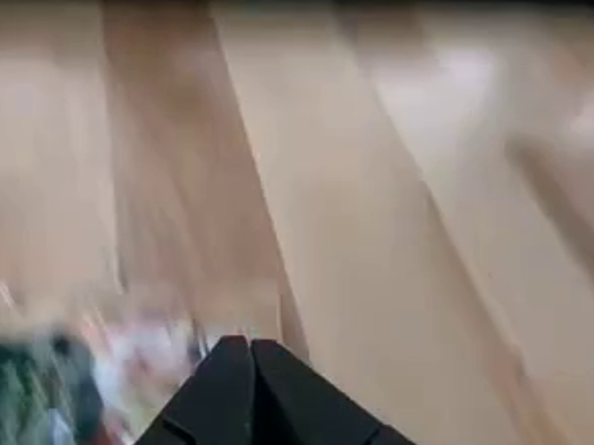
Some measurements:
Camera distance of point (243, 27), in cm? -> 27.0
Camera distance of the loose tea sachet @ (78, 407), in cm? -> 13.8
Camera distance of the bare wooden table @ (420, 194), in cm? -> 21.9
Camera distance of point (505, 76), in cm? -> 28.2
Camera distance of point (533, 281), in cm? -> 20.0
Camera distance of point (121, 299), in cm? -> 16.2
